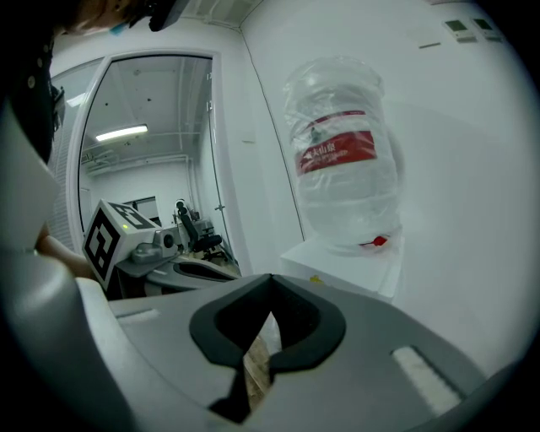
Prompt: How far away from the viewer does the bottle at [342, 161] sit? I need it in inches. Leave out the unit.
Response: 7.9

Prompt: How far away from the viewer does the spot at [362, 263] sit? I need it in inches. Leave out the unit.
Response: 8.7

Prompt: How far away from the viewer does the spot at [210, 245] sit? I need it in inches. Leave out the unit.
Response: 83.4

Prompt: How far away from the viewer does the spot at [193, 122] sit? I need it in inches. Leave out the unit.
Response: 95.9

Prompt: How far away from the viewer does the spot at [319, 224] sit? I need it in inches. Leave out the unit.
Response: 11.4

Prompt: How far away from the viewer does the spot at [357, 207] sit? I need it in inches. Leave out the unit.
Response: 8.3

